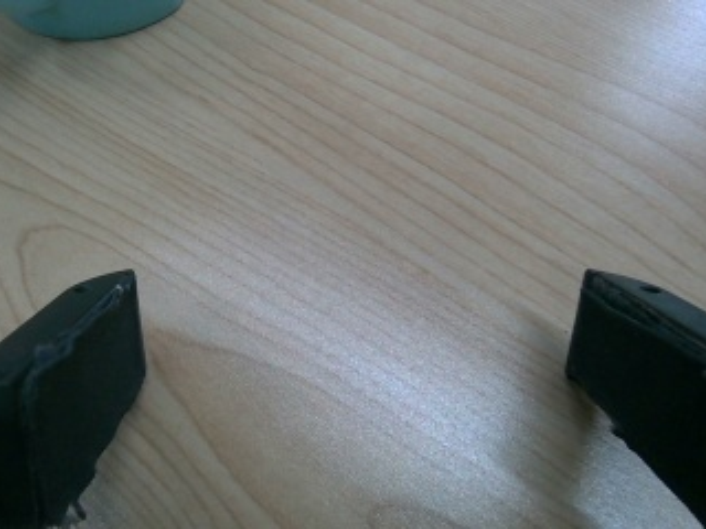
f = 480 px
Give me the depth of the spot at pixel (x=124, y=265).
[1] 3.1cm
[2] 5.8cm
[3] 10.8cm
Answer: 3
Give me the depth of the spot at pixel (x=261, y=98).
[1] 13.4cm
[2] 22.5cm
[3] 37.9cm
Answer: 1
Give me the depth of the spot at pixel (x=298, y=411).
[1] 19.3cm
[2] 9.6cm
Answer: 2
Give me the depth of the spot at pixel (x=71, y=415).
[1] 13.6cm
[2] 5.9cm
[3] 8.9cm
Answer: 2
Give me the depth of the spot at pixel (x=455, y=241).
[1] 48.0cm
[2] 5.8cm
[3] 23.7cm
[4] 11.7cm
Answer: 4
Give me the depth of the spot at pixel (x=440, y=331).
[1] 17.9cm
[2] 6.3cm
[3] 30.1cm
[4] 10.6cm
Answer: 4
